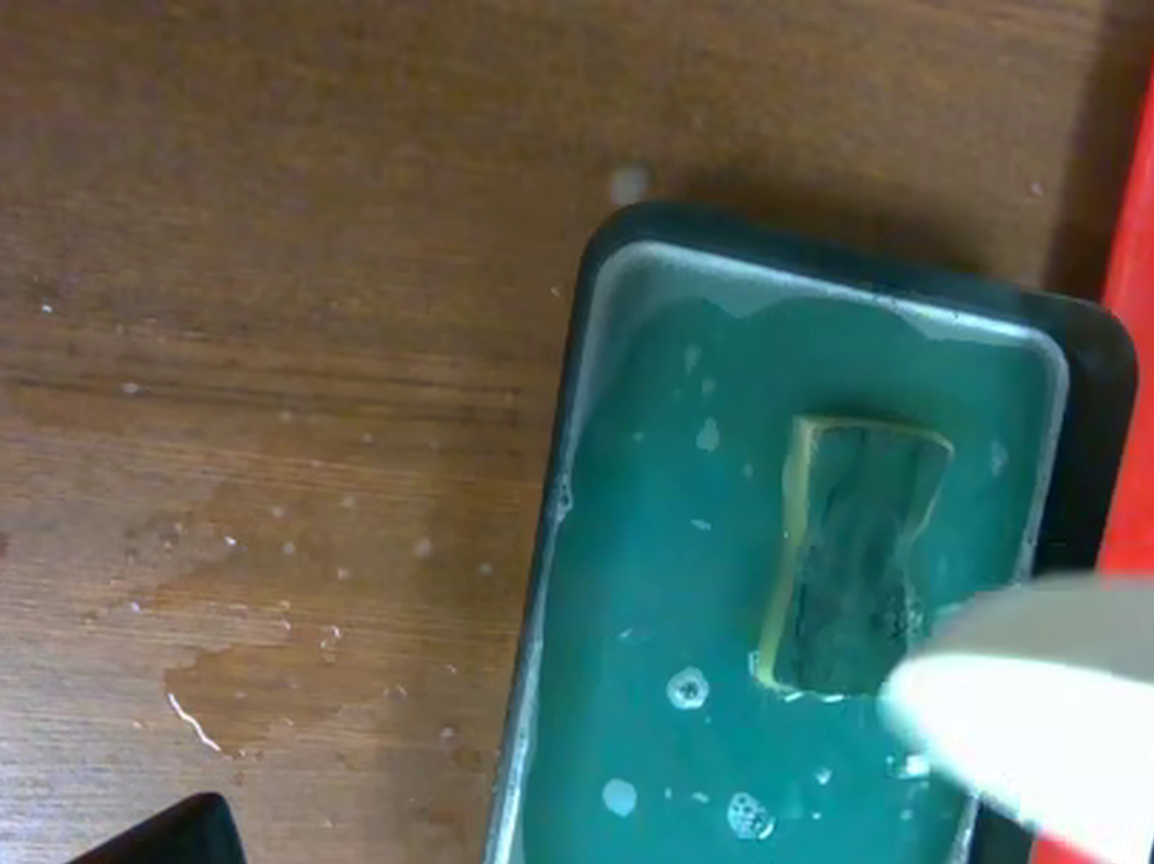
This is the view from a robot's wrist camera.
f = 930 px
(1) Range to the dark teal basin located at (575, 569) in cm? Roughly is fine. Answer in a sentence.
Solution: The estimated depth of the dark teal basin located at (575, 569) from the camera is 31 centimetres.
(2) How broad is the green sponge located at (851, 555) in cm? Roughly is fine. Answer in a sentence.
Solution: The width of the green sponge located at (851, 555) is 4 centimetres.
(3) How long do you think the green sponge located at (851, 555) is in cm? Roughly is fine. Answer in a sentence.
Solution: In real life, the green sponge located at (851, 555) is about 10 centimetres long.
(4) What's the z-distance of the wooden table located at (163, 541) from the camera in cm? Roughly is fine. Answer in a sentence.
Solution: The wooden table located at (163, 541) lies at roughly 30 centimetres from the camera.
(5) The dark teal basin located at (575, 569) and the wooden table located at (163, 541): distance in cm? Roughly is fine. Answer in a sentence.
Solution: The real-world distance between the dark teal basin located at (575, 569) and the wooden table located at (163, 541) is approximately 13 centimetres.
